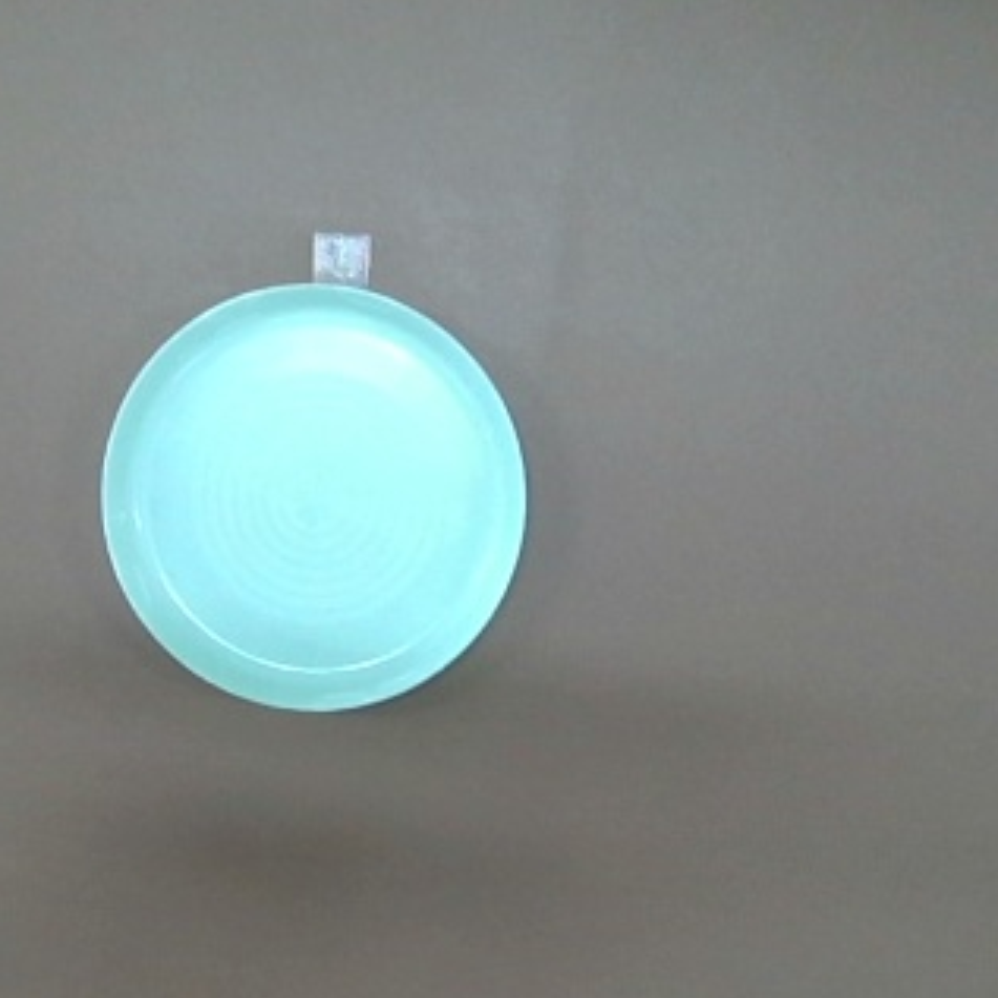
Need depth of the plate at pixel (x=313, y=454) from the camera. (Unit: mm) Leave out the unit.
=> 541
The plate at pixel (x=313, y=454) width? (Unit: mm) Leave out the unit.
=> 186
